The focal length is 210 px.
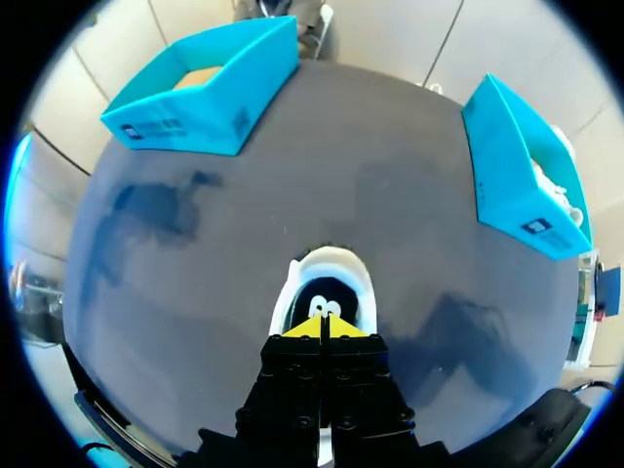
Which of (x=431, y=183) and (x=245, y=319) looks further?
(x=431, y=183)

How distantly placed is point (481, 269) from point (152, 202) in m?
0.566

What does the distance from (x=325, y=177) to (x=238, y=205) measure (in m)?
0.127

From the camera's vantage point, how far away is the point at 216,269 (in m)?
0.244

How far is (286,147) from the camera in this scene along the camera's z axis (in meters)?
0.289

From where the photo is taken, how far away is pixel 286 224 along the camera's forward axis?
0.858 feet

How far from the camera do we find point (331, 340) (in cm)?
8.2

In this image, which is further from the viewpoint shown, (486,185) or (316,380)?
(486,185)

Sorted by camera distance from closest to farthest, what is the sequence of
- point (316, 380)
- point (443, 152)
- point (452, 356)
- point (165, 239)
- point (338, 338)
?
point (316, 380) < point (338, 338) < point (452, 356) < point (165, 239) < point (443, 152)

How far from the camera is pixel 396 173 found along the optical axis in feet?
0.943

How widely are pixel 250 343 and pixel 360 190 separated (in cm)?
25.2

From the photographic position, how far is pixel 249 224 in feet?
0.851

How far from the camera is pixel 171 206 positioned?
0.856 ft

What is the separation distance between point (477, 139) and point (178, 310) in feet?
1.943

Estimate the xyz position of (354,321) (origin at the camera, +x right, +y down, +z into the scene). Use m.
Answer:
(0.023, 0.068, 0.160)

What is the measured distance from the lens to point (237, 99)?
8.52 inches

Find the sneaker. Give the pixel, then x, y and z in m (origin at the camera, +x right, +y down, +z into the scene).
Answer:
(327, 283), at (0.001, 0.032, 0.151)

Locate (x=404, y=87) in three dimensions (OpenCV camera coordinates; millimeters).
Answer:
(177, -347, 347)
